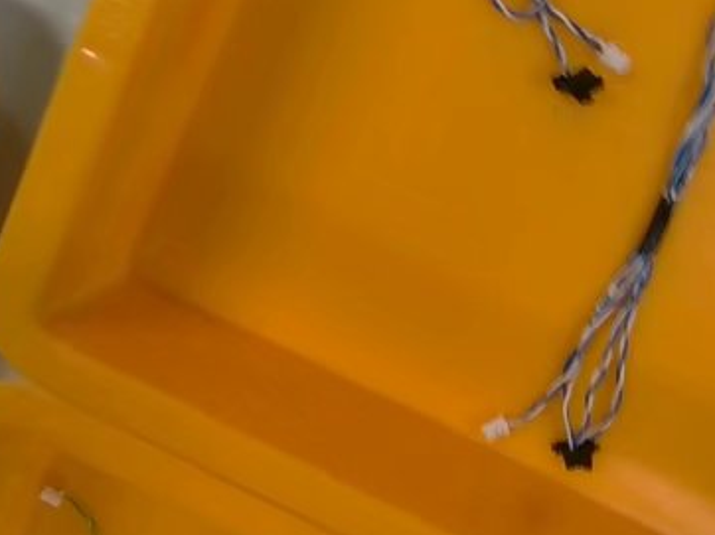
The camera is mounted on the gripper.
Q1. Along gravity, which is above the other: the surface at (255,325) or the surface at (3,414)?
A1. It's the surface at (3,414).

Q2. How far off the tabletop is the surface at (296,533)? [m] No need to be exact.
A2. It's 0.07 metres up.

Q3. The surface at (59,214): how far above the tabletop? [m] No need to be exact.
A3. It's 0.07 metres up.

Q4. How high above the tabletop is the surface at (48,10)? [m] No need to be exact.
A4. It's 0.00 metres up.

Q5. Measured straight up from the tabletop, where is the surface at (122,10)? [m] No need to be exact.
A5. Its height is 0.07 metres.

